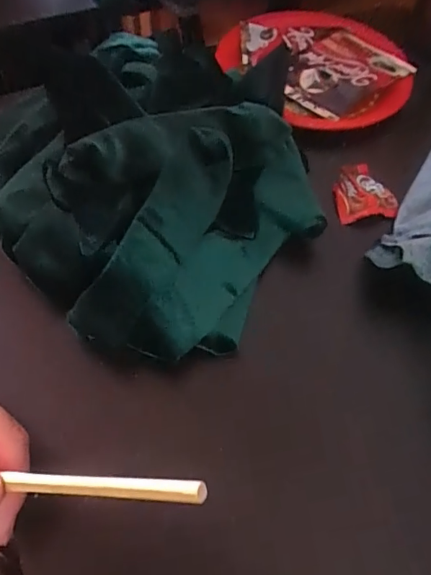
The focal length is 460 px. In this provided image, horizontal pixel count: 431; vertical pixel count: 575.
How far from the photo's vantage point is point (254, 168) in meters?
0.31

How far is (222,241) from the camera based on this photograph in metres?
0.28

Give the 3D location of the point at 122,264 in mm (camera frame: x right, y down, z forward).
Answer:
(-49, -12, 244)

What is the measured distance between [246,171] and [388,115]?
0.14 m

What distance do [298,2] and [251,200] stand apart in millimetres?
254

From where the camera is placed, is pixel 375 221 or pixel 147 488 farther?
pixel 375 221

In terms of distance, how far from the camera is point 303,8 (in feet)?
1.45

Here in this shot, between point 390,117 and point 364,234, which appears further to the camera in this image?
point 390,117

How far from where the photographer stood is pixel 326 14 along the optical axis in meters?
0.49

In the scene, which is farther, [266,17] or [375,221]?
[266,17]

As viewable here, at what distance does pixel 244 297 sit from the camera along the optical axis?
27.0 centimetres

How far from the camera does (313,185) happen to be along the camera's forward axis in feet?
1.05

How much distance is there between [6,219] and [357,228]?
22.6 cm

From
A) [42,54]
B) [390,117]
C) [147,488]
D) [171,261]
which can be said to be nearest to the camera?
[147,488]

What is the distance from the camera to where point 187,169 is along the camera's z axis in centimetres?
27.6

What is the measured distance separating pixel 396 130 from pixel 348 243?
0.403 ft

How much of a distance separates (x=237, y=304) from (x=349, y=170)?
0.14m

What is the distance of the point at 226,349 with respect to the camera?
0.26 m

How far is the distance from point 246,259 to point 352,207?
88 mm

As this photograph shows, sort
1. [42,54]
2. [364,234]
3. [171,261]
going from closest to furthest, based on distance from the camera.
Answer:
[171,261]
[364,234]
[42,54]

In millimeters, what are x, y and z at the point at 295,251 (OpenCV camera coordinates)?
(50, -23, 290)

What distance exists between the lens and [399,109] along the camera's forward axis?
14.12 inches

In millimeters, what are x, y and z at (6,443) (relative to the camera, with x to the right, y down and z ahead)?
(-89, 67, 195)
